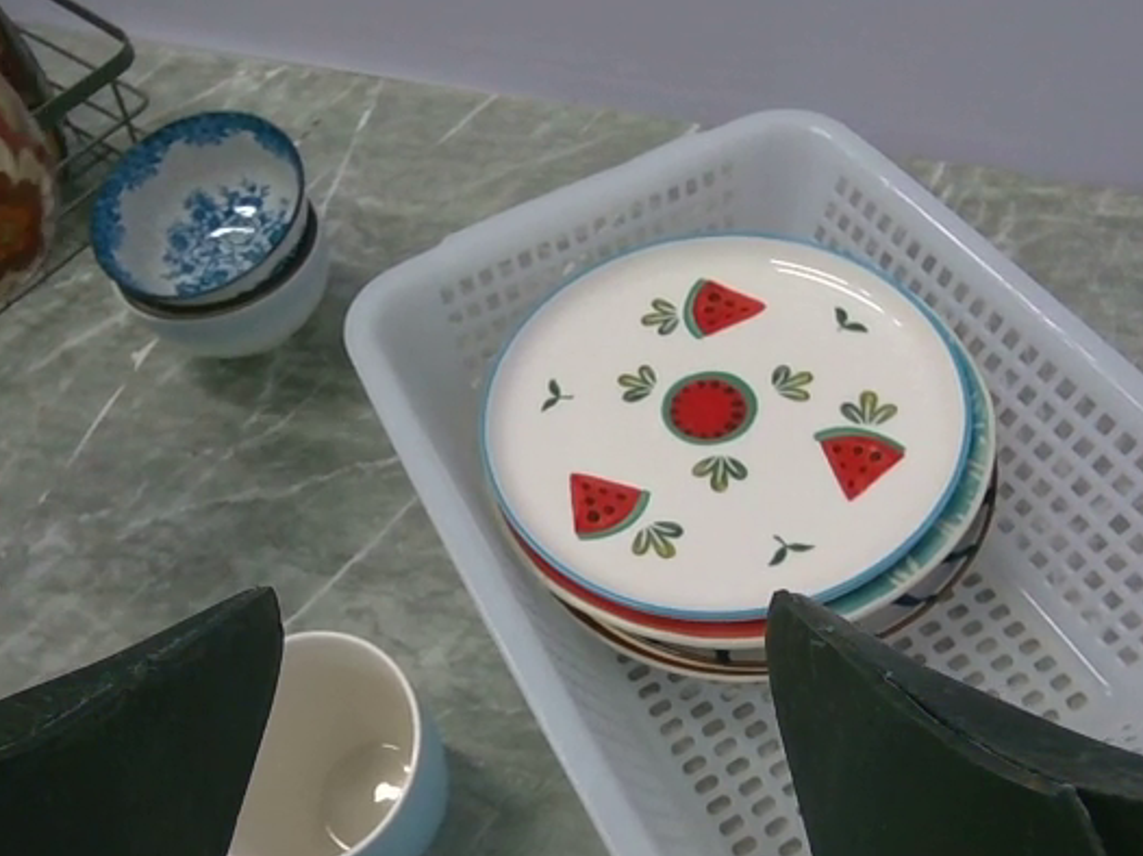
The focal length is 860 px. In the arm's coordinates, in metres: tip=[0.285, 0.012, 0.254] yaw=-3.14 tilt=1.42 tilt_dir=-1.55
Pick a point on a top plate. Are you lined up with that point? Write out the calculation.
Top plate: pixel (729, 418)
Going straight down, the gripper lands at: (577, 795)
Offset right in the picture ~ 0.065 m
Offset up in the picture ~ 0.166 m
Picture right, in the arm's axes = (cos(yaw), sin(yaw)) = (cos(-3.14), sin(-3.14)) = (-1.000, -0.002)
Picture up, in the arm's axes = (-sin(yaw), cos(yaw)) = (0.002, -1.000)
Move = offset right * picture right + offset up * picture up = 0.065 * (-1.000, -0.002) + 0.166 * (0.002, -1.000) = (-0.065, -0.166) m
Target = tip + move = (0.285, 0.012) + (-0.065, -0.166) = (0.220, -0.154) m
Distance to move = sqrt((-0.065)**2 + (-0.166)**2) = 0.178 m
Lined up (within 0.02 m)? 0.178 >= 0.02, so no
